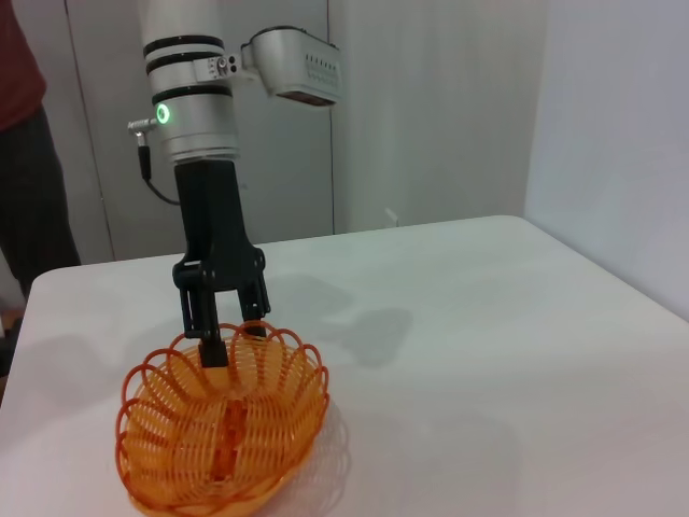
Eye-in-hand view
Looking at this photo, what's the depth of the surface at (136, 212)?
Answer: 190.5 cm
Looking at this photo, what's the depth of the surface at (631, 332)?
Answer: 61.9 cm
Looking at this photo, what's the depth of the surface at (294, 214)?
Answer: 207.2 cm
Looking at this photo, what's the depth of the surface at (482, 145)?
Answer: 104.6 cm
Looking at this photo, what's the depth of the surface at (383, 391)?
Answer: 52.5 cm
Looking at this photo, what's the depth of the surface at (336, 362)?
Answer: 56.1 cm
